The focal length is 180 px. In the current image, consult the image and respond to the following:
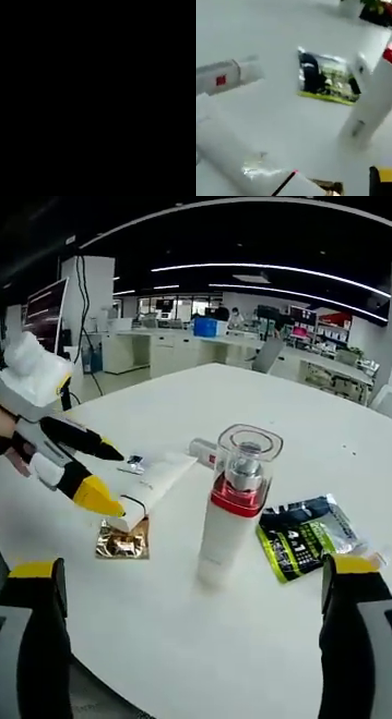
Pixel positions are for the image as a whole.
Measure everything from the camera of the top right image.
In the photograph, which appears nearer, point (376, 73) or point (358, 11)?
point (376, 73)

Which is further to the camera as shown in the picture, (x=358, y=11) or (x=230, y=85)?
(x=358, y=11)

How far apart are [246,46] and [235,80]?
0.130 meters

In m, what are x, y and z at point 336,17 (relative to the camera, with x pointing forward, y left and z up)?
(0.788, -0.208, 0.375)

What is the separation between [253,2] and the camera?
0.666 meters

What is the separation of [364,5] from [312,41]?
0.690 m

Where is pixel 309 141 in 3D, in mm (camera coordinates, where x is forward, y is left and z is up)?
(214, -19, -52)

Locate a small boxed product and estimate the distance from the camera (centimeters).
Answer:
[219, 77], 23.0 centimeters

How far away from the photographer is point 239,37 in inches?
14.93

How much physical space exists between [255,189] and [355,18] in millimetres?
1004

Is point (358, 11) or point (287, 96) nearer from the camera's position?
point (287, 96)

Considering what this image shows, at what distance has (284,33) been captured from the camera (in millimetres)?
450

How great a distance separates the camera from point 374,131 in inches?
7.89

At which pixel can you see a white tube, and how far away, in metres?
(241, 159), 0.147 metres

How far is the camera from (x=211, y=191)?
0.453 ft

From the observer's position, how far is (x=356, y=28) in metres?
0.739

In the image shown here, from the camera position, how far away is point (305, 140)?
0.213 m

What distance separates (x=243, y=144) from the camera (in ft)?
0.527

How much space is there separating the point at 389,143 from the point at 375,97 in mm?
115
